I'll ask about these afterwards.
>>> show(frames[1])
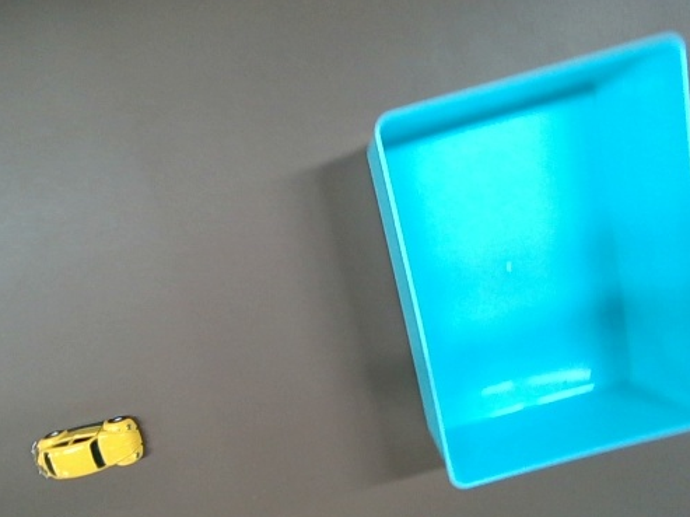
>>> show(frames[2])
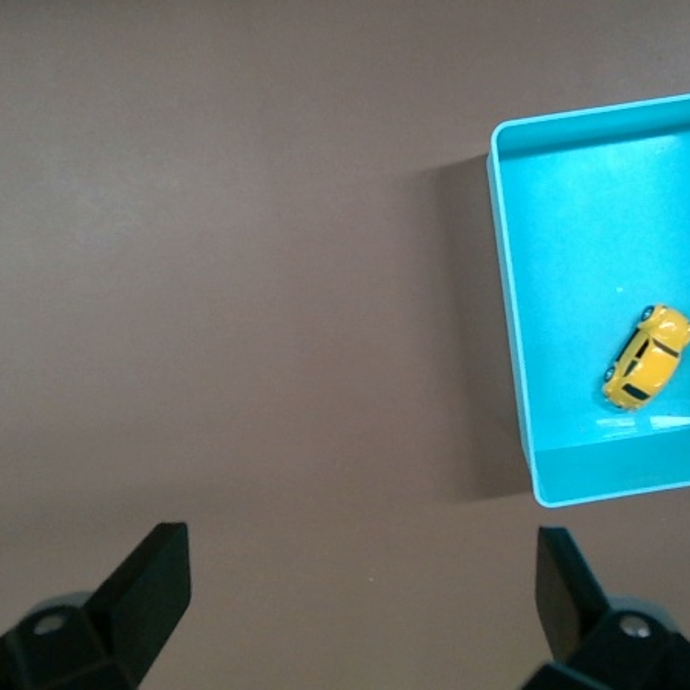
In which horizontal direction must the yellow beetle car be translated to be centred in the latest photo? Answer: left
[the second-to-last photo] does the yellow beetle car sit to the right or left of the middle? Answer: left
